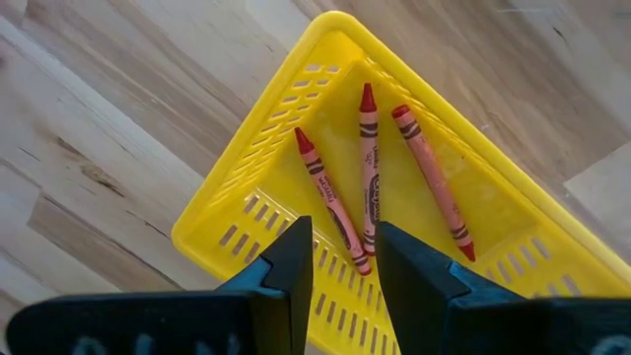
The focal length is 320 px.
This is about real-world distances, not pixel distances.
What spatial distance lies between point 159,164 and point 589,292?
21.9 centimetres

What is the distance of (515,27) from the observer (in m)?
0.132

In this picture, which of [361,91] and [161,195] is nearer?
[361,91]

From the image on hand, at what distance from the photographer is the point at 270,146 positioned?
146 mm

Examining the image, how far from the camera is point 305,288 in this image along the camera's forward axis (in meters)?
0.079

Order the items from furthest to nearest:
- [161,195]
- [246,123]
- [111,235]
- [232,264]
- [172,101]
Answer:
[111,235]
[161,195]
[172,101]
[232,264]
[246,123]

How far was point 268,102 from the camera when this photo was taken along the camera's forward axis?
101 mm

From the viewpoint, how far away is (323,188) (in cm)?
16.8

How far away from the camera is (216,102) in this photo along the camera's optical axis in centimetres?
16.7

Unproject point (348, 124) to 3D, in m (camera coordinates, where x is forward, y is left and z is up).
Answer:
(0.157, -0.013, 0.026)

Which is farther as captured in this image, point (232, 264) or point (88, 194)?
point (88, 194)

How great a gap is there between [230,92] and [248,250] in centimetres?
8.0

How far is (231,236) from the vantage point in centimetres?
15.1

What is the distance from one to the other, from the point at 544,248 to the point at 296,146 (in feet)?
0.427

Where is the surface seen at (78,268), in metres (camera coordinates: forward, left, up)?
(0.240, 0.183, -0.069)

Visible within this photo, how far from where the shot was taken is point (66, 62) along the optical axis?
0.561ft

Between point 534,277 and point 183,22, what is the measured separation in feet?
0.674

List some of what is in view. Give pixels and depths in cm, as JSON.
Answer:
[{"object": "yellow tray", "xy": [267, 187], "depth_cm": 17.8}]
